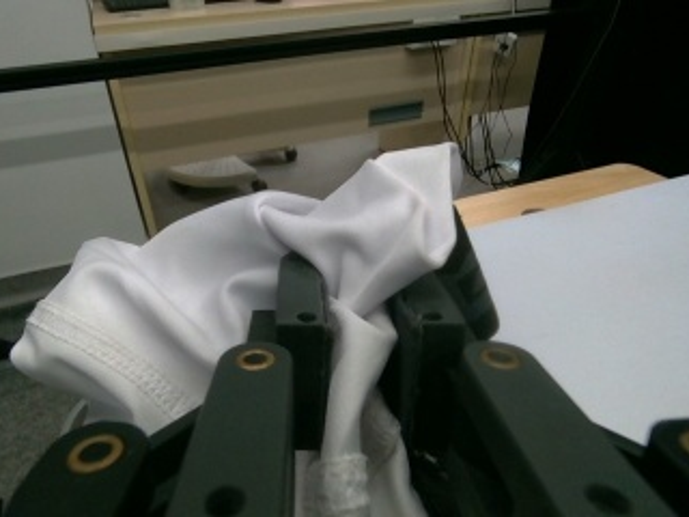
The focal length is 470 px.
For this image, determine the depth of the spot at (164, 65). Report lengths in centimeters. 98.6
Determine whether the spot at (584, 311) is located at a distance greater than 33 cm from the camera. Yes.
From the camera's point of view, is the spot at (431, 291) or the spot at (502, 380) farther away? spot at (431, 291)
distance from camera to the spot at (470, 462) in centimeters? 7.2
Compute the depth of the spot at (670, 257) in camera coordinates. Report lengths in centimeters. 53.2
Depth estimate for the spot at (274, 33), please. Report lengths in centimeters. 128.6
